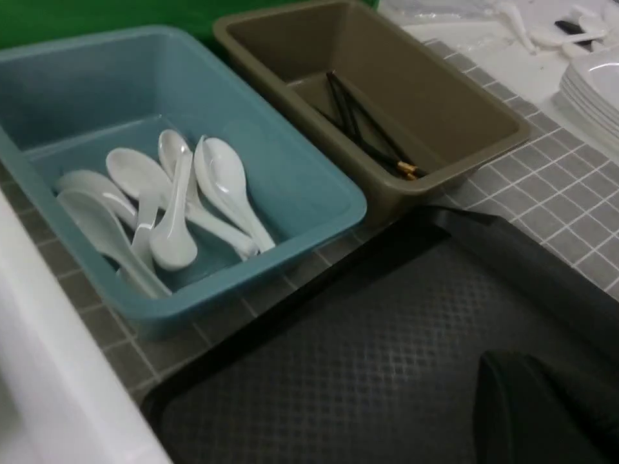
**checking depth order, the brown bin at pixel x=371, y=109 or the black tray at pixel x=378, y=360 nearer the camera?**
black tray

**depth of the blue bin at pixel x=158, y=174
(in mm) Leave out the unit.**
542

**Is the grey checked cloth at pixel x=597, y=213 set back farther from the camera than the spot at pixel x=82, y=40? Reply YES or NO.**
YES

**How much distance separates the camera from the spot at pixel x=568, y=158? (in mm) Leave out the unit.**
786

